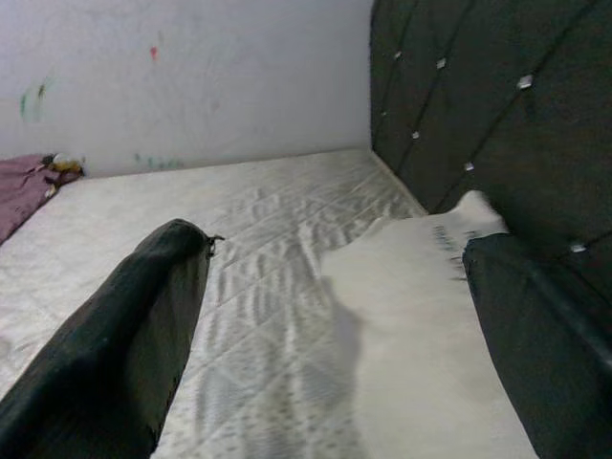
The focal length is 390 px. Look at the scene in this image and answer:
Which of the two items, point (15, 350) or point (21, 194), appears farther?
point (21, 194)

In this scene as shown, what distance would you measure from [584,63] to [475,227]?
0.801ft

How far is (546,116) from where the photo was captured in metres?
0.537

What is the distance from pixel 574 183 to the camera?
50.1 centimetres

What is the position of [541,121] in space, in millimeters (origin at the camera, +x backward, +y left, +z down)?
(-546, -331, -148)

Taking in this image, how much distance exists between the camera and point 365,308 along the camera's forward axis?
1.686 ft

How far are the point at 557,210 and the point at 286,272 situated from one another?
49.7 cm

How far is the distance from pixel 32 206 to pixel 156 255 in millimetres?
1395

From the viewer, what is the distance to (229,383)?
58.7cm

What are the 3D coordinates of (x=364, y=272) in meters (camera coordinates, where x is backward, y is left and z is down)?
(-0.582, -0.088, 0.067)

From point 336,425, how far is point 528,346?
0.505 metres

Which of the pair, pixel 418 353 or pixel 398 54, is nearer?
pixel 418 353

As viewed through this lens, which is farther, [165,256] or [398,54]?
[398,54]

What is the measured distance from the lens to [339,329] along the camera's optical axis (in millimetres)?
572

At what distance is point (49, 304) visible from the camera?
0.792 m

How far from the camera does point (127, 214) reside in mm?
1127

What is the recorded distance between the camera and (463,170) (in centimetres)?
77.8

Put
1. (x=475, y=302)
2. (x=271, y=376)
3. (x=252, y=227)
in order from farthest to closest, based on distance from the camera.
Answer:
(x=252, y=227) → (x=271, y=376) → (x=475, y=302)

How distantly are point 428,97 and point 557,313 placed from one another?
2.992 feet

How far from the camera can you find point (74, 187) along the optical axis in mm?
1343

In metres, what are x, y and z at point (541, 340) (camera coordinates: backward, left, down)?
(-0.073, -0.044, 0.021)

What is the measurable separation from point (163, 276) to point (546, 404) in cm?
7.5

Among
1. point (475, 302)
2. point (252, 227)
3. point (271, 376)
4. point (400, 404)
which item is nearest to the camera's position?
point (475, 302)
